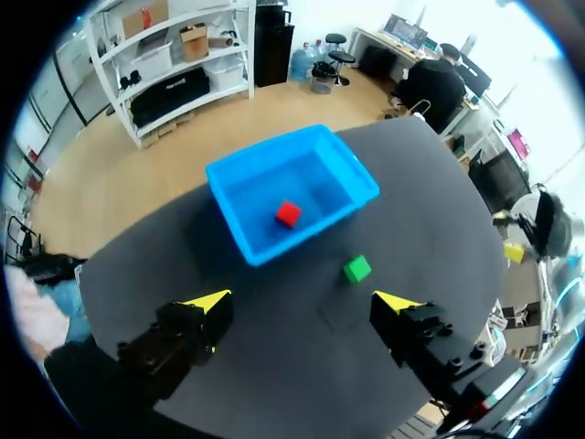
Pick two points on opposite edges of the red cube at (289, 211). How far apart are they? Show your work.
Physical span ~ 3.4 cm
Endpoints: (283, 223), (294, 204)
Span in pixels = sqrt((294 - 283)**2 + (223 - 204)**2) = 22 px
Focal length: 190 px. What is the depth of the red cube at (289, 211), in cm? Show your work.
Depth = focal length * physical span / span in pixels = 190 * 3.4 / 22 = 29.4 cm
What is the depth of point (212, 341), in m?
0.072
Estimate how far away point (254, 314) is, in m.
0.264
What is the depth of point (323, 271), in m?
0.302
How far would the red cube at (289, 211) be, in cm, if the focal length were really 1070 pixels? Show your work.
Depth = focal length * physical span / span in pixels = 1070 * 3.4 / 22 = 165.4 cm
